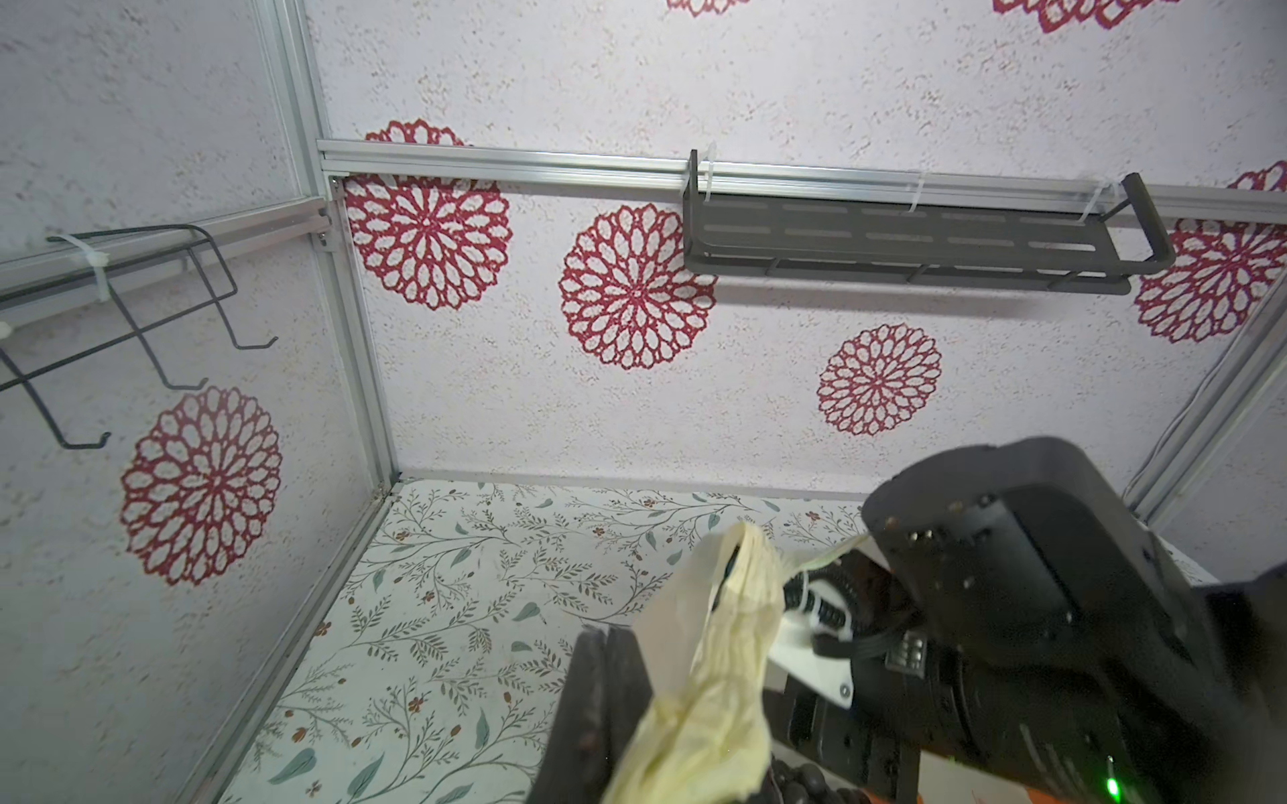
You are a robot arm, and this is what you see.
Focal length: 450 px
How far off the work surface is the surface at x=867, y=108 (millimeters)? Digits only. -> 477
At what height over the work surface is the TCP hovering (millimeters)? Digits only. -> 356
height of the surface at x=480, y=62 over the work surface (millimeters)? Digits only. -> 495
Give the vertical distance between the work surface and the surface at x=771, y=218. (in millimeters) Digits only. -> 376
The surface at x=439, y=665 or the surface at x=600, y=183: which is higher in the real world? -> surface at x=600, y=183
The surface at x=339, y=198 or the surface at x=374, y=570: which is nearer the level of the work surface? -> surface at x=374, y=570
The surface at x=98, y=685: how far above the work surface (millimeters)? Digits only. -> 100
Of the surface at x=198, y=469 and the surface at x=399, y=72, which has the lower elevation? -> surface at x=198, y=469
